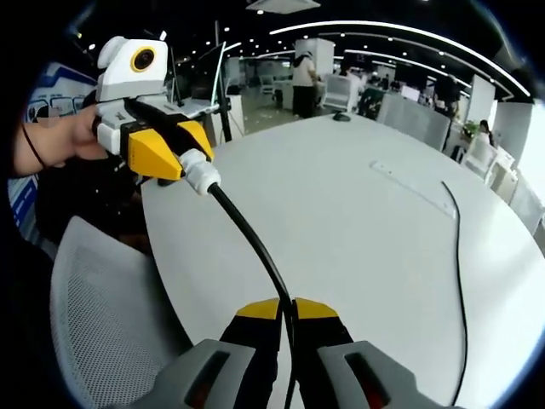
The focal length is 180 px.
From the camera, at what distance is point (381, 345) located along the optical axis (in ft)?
0.528

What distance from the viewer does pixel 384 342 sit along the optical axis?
0.164m

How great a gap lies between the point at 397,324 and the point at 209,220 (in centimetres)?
37.4

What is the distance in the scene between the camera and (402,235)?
0.961 feet

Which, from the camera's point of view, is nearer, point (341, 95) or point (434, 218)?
point (434, 218)

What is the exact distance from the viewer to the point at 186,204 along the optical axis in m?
0.372

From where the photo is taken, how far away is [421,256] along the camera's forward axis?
0.835ft

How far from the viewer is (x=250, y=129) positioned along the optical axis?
2.777 meters

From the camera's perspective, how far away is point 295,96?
3.020 m

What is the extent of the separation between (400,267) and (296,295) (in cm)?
18.3

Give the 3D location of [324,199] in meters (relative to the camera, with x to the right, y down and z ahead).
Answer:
(0.091, -0.025, 0.372)

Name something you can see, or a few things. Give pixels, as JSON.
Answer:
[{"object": "white cable gland", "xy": [197, 171]}, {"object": "black cable", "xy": [251, 239]}]

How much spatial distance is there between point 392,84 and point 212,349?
156.10 inches

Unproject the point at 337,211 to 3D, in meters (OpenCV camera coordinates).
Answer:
(0.113, 0.000, 0.345)

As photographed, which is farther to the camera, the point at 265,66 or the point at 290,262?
the point at 265,66

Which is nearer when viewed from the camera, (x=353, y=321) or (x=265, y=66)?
(x=353, y=321)

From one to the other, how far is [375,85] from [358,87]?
3.518 ft

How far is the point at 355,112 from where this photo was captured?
231.5 centimetres
